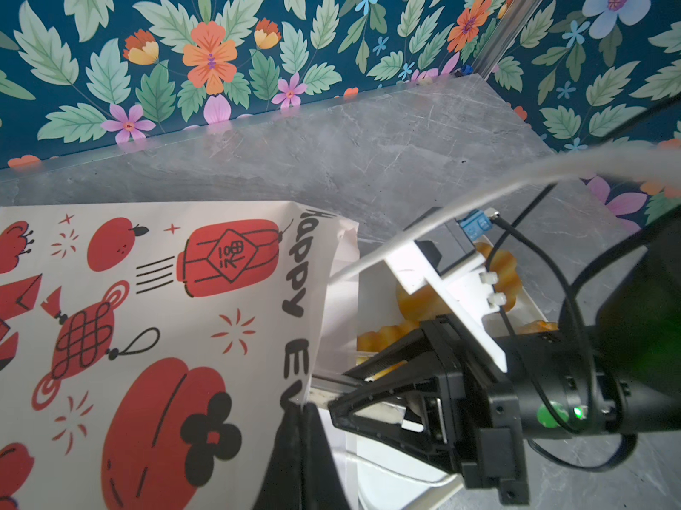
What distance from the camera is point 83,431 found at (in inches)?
4.46

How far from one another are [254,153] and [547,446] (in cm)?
48.5

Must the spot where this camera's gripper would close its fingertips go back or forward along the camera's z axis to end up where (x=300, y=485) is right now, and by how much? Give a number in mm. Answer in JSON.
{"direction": "back", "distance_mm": 29}

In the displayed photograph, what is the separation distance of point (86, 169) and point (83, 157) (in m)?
0.03

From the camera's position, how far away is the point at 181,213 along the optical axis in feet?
0.62

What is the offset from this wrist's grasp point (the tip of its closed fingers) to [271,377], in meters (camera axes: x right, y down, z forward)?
(-0.013, -0.008, 0.013)

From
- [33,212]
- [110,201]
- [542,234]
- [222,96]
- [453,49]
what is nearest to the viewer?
[33,212]

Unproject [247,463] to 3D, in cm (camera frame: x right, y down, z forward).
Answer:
(-3.2, 6.7, 9.4)

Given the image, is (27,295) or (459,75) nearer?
(27,295)

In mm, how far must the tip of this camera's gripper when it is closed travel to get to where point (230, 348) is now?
47

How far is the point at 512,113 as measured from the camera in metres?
0.62

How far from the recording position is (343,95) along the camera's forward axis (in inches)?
20.86

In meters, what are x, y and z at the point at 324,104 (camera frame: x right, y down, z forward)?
(-0.032, -0.243, 0.495)

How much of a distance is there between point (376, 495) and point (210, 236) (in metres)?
0.26

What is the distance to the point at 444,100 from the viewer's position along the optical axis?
0.58 m

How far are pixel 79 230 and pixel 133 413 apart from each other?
154 millimetres

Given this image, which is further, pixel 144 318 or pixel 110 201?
pixel 110 201

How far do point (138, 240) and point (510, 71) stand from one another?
779mm

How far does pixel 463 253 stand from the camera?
0.17 m

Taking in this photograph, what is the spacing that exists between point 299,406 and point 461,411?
0.388ft

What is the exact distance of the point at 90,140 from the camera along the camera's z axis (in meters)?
0.34

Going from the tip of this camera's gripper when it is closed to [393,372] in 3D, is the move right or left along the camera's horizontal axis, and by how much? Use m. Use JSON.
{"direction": "right", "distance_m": 0.045}

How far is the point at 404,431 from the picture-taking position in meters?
0.19

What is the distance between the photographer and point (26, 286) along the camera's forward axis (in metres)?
0.17

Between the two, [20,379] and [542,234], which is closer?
[20,379]

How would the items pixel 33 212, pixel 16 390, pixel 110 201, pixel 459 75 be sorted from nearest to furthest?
1. pixel 16 390
2. pixel 33 212
3. pixel 110 201
4. pixel 459 75

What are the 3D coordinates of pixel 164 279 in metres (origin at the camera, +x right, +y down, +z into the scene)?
(-0.104, 0.014, 0.156)
